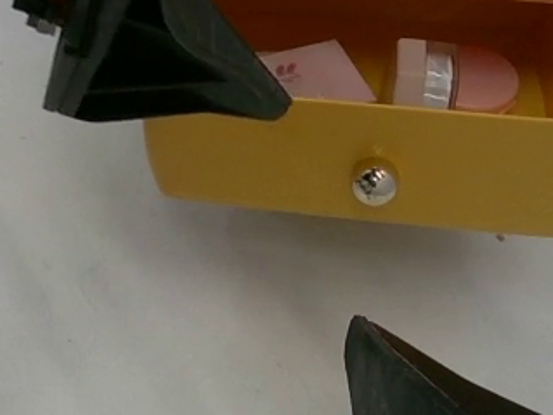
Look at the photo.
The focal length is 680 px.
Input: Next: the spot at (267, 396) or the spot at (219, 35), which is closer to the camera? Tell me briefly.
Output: The spot at (219, 35) is nearer the lens.
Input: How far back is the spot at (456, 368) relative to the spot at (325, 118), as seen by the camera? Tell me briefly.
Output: Just about 10.8 cm.
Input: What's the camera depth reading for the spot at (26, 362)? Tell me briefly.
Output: Somewhere near 40.3 cm.
